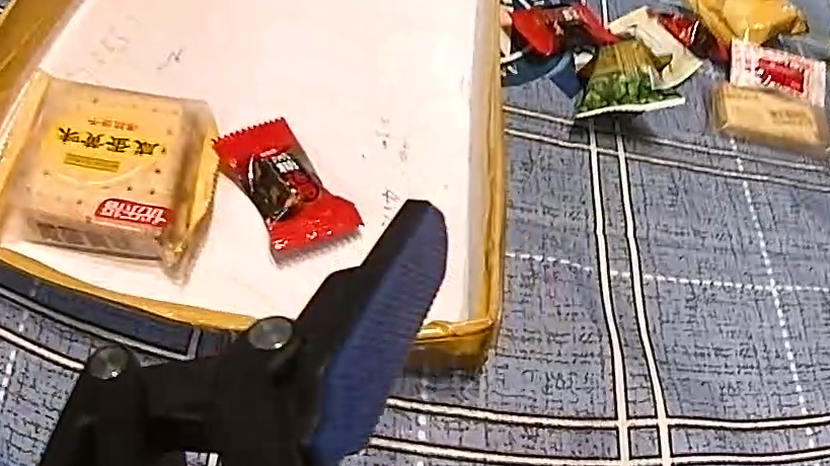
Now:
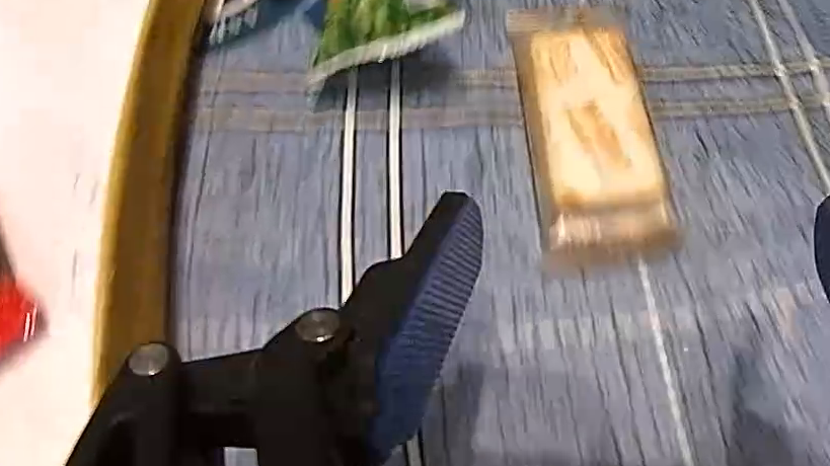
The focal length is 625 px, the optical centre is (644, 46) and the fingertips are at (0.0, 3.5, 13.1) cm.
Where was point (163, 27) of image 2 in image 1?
[492, 61]
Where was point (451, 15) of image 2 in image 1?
[674, 98]
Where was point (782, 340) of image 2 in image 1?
out of view
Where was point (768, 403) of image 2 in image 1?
out of view
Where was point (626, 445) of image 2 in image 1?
[759, 347]
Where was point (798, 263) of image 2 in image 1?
out of view
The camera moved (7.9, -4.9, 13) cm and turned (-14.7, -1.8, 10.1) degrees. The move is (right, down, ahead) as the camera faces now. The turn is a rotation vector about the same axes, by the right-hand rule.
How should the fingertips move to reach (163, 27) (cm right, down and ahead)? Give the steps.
In image 1: (492, 61)
Lens distortion: too large to triangulate
Depth ≈ 14.5 cm
Right of the camera ≈ -14.3 cm
Down from the camera ≈ -0.6 cm
From the fingertips = (right, down, depth) - fingertips = (-14.3, -0.6, 14.5) - (0.0, 3.5, 13.1) = (-14.3, -4.1, 1.4) cm
Is that point where the fingertips would close? no
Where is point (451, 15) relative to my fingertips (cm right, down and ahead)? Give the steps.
In image 1: (674, 98)
Lens distortion: small
Without the rotation = (674, 98) rotated by (14.7, 1.8, -10.1) degrees = (689, -71)
Shift in x = 689 - 451 = 238 px
Pixels from centre = 689 - 644 = 45 px
Depth = (focal length * move right - pixels from centre * move ahead) / shift = (625 * 7.9 - 45 * 13) / 238 = (4937.5 - 585) / 238 = 4352.5 / 238 = 18.3 cm
Right of the camera ≈ -5.9 cm
Down from the camera ≈ -0.9 cm
From the fingertips = (right, down, depth) - fingertips = (-5.9, -0.9, 18.3) - (0.0, 3.5, 13.1) = (-5.9, -4.4, 5.2) cm
Is that point where the fingertips would close? no
